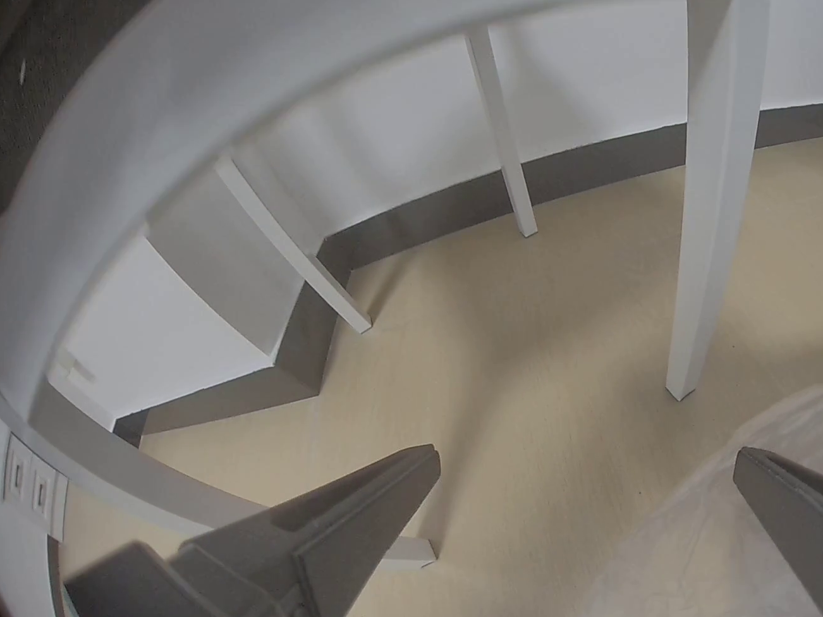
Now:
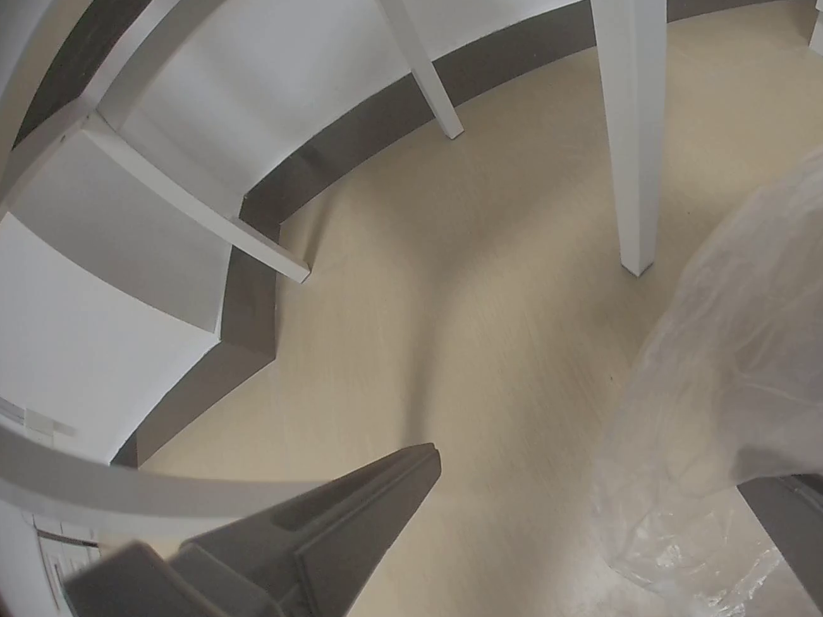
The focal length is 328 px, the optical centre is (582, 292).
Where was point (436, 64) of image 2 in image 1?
[524, 165]
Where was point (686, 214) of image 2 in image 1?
[730, 347]
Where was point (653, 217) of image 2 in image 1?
[702, 355]
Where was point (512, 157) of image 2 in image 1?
[578, 265]
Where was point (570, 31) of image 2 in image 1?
[646, 155]
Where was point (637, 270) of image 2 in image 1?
[679, 395]
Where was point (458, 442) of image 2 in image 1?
[481, 521]
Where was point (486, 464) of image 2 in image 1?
[505, 549]
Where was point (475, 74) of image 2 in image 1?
[555, 179]
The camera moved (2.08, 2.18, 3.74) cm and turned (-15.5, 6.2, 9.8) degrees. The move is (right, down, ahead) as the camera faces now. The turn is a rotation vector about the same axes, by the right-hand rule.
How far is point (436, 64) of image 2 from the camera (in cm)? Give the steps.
Match in image 1: (524, 165)
Lens distortion: too large to triangulate
Depth by eye ≈ 42.7 cm
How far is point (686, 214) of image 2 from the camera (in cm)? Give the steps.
Match in image 1: (730, 347)
Lens distortion: too large to triangulate
Depth by eye ≈ 35.7 cm
